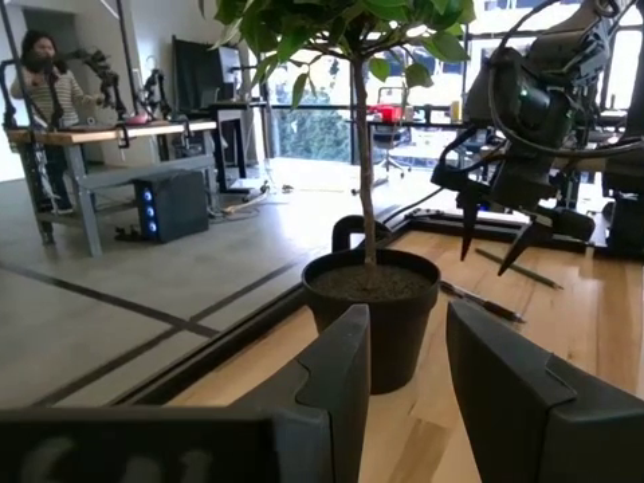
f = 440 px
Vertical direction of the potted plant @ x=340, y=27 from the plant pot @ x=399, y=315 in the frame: up
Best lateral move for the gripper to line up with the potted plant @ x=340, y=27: left.
